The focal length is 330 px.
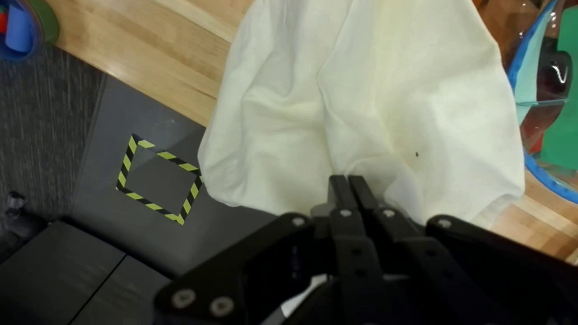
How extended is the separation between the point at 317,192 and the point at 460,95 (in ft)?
0.305

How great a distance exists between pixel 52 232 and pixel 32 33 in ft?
6.850

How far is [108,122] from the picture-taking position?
193.3 centimetres

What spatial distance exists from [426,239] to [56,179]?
104.77 inches

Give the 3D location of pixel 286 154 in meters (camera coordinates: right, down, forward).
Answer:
(-0.002, -0.005, 0.186)

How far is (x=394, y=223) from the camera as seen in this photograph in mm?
120

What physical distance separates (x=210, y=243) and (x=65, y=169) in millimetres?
1055

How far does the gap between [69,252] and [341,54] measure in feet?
8.265

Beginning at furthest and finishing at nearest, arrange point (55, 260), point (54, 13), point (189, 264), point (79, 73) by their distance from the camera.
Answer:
point (189, 264) > point (55, 260) > point (79, 73) > point (54, 13)

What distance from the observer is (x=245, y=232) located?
217.6 cm

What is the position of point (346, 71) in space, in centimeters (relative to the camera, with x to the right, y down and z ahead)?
(3.0, -4.9, 17.7)

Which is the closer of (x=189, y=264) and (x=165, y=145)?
(x=165, y=145)

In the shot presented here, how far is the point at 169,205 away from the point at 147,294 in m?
0.633

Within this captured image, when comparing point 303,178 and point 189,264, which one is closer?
point 303,178

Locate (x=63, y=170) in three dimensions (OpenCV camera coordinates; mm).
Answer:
(-1477, 51, 2174)

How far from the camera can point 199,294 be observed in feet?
0.276

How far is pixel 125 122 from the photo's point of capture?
1.912 meters

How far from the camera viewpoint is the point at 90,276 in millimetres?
2089

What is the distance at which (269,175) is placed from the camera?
7.29 inches

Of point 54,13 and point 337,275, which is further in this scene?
point 54,13

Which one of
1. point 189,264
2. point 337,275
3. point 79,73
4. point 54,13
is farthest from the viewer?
point 189,264

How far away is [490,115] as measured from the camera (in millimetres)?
177

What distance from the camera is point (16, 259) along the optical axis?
6.332ft
